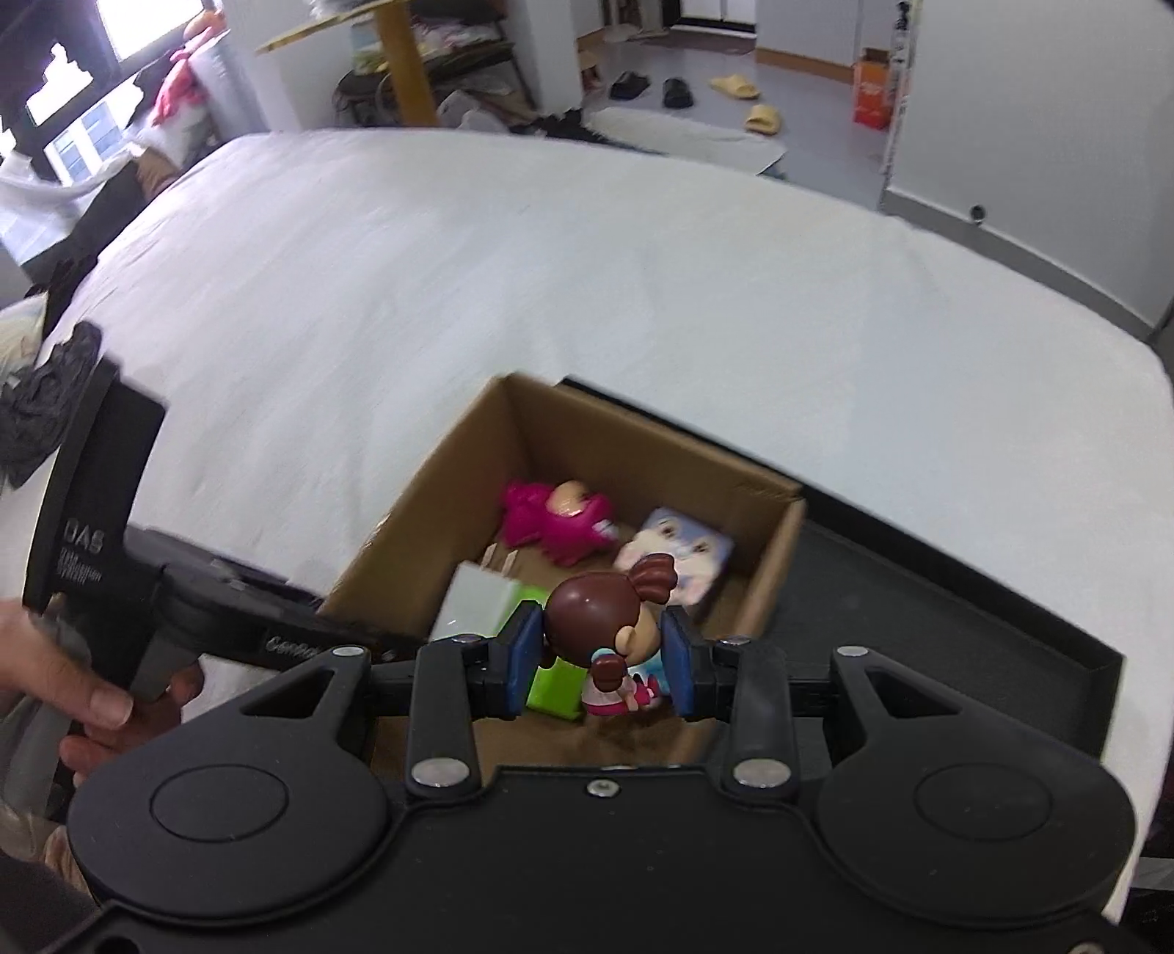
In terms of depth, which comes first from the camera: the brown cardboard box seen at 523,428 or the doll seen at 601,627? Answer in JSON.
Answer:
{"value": "doll"}
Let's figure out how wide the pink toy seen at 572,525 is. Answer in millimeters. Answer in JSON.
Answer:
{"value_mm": 44}
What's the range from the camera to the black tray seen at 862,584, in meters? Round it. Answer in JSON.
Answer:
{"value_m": 0.29}
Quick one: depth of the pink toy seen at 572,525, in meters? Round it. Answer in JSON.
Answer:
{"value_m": 0.29}
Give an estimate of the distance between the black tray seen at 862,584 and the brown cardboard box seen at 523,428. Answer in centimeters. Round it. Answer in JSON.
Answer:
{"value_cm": 22}
